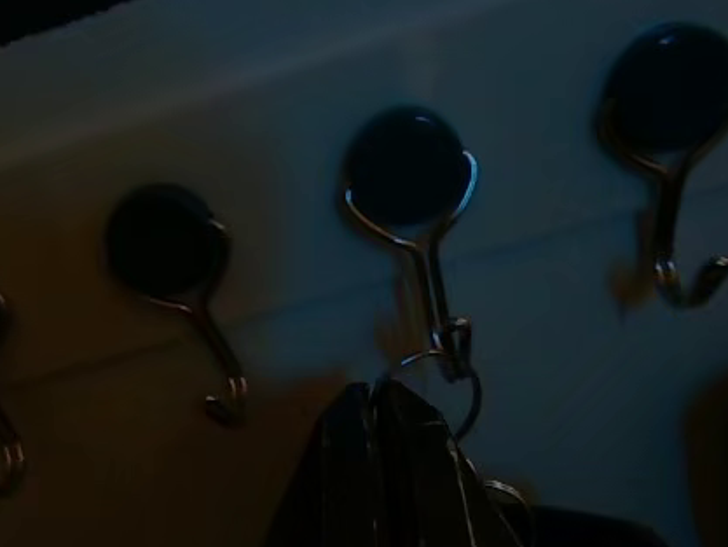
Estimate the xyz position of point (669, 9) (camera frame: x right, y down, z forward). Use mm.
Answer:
(43, -38, 106)

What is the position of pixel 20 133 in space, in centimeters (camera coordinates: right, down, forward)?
(-5.2, -2.1, 10.7)

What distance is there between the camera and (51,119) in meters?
0.11

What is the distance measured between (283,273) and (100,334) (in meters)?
0.03

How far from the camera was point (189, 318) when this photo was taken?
11.6 centimetres

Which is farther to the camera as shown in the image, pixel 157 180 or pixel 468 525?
pixel 157 180

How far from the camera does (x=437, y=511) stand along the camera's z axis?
7.6 centimetres

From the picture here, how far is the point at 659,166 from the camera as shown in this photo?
112 millimetres

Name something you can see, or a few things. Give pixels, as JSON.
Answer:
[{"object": "ring", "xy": [451, 392]}]

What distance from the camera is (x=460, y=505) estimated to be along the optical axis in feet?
0.26

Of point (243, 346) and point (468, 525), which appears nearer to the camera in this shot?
point (468, 525)

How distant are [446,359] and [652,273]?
3.7 centimetres

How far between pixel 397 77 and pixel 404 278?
0.03m

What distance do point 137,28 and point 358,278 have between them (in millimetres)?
50

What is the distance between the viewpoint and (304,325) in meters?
0.12

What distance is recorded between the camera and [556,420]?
0.13 m

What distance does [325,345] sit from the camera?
12.2 cm
